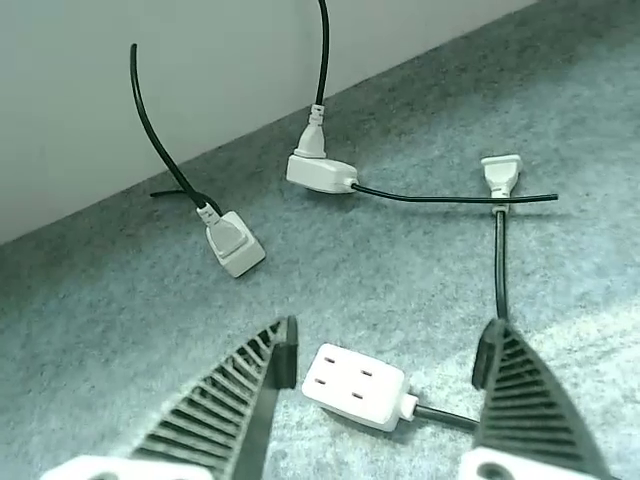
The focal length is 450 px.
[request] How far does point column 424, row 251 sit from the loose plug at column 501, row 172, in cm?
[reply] 6.7
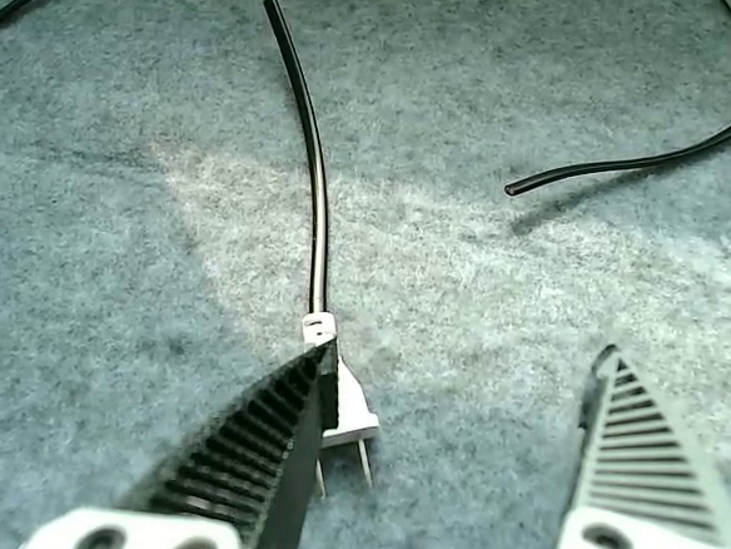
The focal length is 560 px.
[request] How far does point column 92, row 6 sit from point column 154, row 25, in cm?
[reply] 2.9
